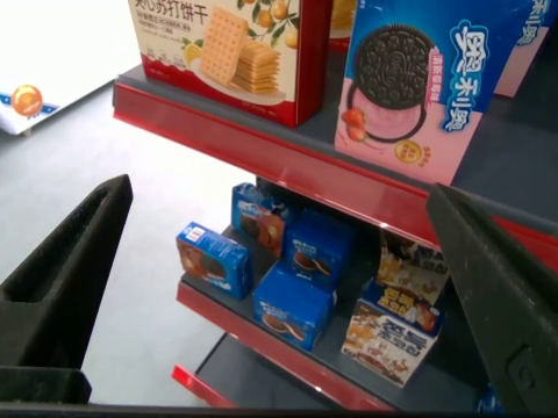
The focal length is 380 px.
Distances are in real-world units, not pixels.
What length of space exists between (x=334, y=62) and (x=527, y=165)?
0.649ft

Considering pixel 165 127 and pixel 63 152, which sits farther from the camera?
pixel 63 152

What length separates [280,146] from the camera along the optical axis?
12.98 inches

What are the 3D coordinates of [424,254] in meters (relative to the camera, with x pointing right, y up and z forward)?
(0.228, -0.072, 0.609)

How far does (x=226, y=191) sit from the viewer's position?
1.55 meters

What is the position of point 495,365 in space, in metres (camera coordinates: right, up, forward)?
(0.053, -0.038, 0.095)

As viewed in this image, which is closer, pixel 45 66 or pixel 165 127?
pixel 165 127

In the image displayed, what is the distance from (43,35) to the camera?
165.7 centimetres

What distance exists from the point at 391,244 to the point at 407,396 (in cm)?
22.8

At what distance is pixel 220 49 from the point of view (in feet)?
1.07

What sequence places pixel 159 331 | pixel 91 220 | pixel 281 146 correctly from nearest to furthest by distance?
1. pixel 91 220
2. pixel 281 146
3. pixel 159 331

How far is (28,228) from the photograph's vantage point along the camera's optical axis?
1351mm

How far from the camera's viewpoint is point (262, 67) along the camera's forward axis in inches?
12.41

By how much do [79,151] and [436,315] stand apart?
166.4 cm

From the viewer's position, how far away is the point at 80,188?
4.936ft

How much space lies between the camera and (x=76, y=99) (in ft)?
6.38

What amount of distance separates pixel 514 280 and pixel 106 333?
1249 millimetres

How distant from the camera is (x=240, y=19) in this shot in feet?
0.98

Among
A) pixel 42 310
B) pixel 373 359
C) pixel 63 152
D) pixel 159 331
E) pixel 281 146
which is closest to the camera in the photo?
pixel 42 310

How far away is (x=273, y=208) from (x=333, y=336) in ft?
0.78

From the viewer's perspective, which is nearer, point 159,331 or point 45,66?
point 159,331

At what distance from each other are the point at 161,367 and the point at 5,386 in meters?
1.13

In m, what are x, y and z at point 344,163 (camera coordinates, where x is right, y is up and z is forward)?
(0.053, 0.037, 0.309)
